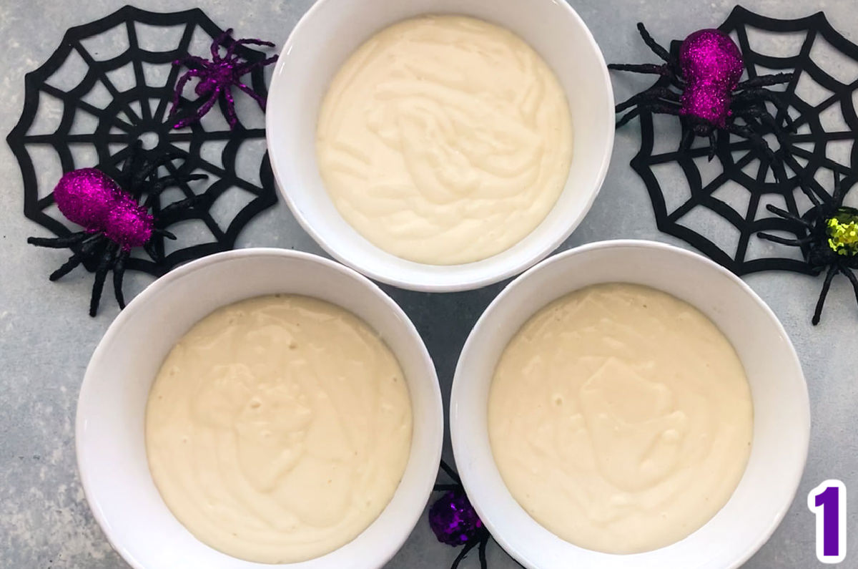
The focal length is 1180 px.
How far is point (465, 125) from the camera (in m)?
0.460
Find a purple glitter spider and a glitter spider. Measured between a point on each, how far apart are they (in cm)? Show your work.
Purple glitter spider: pixel (114, 217), depth ≈ 45.9 cm
Glitter spider: pixel (707, 91), depth ≈ 46.8 cm
Difference in the image plane ≈ 23.8 cm
Depth difference = 46.8 - 45.9 = 0.9 cm
Distance = √(difference in the image plane² + depth difference²) = √(23.8² + 0.9²) = 23.8 cm
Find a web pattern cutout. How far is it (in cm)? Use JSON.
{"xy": [138, 122], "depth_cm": 47.6}
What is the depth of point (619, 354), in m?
0.444
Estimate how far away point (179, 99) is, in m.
0.475
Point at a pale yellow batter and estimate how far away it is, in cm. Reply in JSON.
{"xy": [619, 418], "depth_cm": 44.1}
